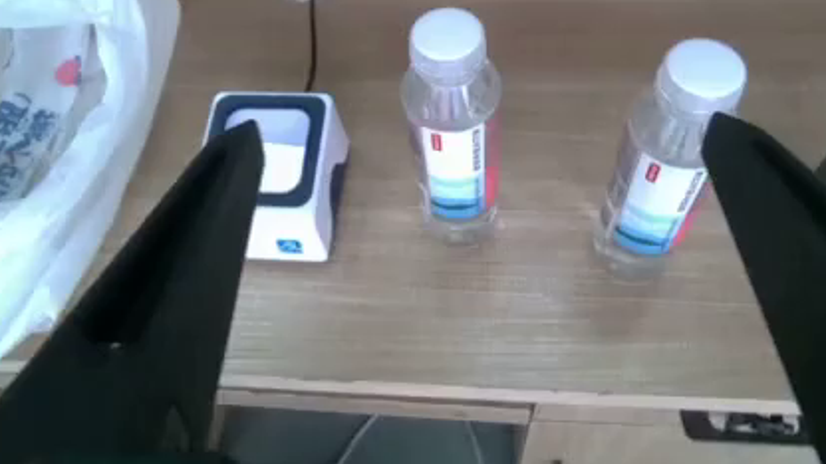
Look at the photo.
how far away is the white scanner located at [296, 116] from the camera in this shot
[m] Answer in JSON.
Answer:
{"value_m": 0.494}
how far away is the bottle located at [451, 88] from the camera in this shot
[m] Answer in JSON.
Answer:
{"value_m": 0.361}
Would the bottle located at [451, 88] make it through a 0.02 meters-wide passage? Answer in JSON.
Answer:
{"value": false}
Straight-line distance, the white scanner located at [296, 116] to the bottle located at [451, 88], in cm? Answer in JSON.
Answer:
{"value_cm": 17.5}
